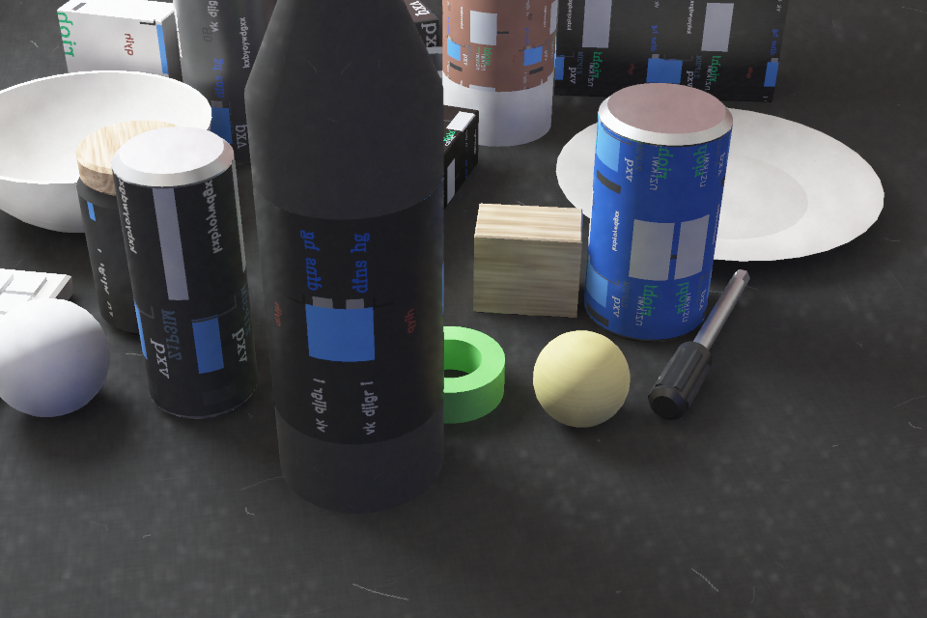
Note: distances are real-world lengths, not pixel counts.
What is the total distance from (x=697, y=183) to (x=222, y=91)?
329 mm

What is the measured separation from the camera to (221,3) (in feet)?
2.479

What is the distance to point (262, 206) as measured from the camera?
48.6 cm

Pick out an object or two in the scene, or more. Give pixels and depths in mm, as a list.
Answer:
- can (655,210): 613 mm

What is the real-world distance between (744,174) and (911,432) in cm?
25.5

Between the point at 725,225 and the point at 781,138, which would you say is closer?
the point at 725,225

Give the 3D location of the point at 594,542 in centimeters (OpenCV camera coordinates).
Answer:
(5.6, 10.1, 54.1)

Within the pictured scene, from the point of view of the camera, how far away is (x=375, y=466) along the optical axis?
1.773 feet

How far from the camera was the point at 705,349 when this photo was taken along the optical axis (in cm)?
62.8

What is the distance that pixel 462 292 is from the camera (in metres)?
0.701

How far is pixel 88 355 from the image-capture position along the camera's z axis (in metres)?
0.584

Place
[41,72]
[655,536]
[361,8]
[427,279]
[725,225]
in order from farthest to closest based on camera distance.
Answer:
[41,72]
[725,225]
[655,536]
[427,279]
[361,8]

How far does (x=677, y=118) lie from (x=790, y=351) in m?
0.142

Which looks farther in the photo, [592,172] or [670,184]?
[592,172]

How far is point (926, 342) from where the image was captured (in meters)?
0.665

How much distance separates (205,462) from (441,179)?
18.6cm

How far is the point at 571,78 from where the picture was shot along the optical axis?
2.978 ft

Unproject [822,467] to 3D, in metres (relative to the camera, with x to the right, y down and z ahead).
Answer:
(0.166, 0.074, 0.582)
